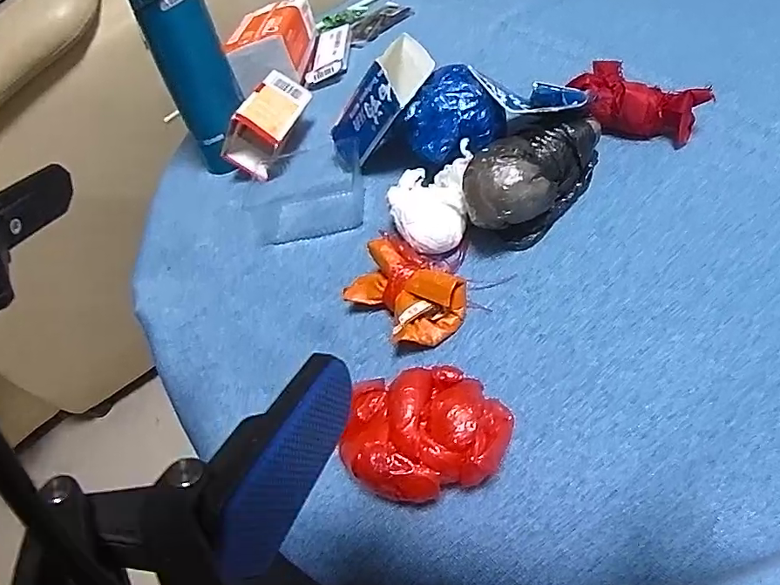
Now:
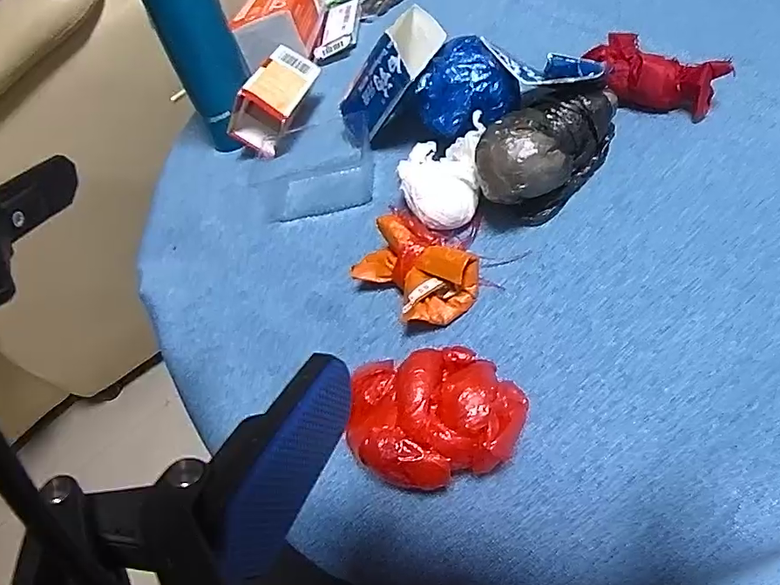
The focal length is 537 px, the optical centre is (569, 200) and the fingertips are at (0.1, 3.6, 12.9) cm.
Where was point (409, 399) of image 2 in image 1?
[399, 415]
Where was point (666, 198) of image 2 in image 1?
[647, 223]
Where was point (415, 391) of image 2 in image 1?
[405, 408]
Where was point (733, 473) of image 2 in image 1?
[712, 486]
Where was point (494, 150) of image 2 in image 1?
[481, 177]
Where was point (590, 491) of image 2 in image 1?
[574, 504]
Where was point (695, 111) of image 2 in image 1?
[677, 137]
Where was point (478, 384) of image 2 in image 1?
[466, 402]
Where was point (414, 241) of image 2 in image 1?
[404, 265]
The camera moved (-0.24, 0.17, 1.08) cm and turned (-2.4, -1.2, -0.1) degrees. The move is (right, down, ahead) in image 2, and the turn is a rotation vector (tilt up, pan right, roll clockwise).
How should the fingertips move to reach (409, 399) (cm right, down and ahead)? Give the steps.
In image 1: (399, 415)
Lens distortion: too large to triangulate
Depth ≈ 18.8 cm
Right of the camera ≈ -6.1 cm
Down from the camera ≈ 7.6 cm
From the fingertips = (right, down, depth) - fingertips = (-6.1, 7.6, 18.8) - (0.1, 3.6, 12.9) = (-6.2, 4.0, 5.9) cm
Is that point where the fingertips would close? no
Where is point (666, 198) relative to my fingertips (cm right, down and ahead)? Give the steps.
In image 1: (647, 223)
Lens distortion: small
With the camera's turn undone = (647, 223) rotated by (2.4, 1.2, 0.1) degrees = (658, 201)
Shift in x = 658 - 666 = -8 px, too small to triangulate
Depth ≈ 31.4 cm
Right of the camera = (x - centre x) × depth / focal length = (666 - 569) × 31.4 / 537 = 5.7 cm
Down from the camera = (y - centre y) × depth / focal length = (198 - 200) × 31.4 / 537 = -0.1 cm
From the fingertips = (right, down, depth) - fingertips = (5.7, -0.1, 31.4) - (0.1, 3.6, 12.9) = (5.6, -3.7, 18.5) cm
Is that point where the fingertips would close? no
